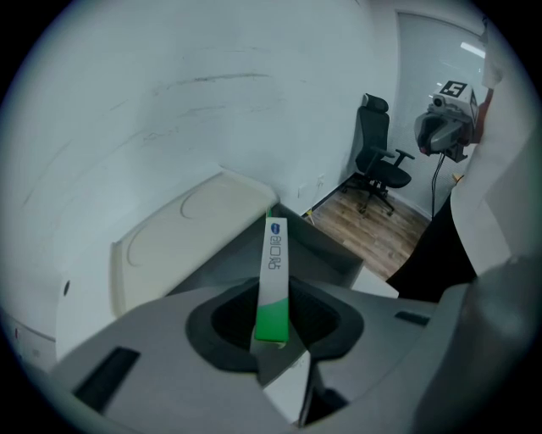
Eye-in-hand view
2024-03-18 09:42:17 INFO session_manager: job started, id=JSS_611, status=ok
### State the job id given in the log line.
JSS_611

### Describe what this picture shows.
A gripper holds a white and green box above a grey open container in a white-walled room, with an office chair and a person holding a device in the background.

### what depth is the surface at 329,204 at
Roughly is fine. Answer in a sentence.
That's 1.3m.

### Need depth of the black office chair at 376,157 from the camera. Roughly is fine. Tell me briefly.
Approximately 0.9m.

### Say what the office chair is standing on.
A wood-look floor.

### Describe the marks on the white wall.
The white wall has dark, streaky scuff marks and scratches on it.

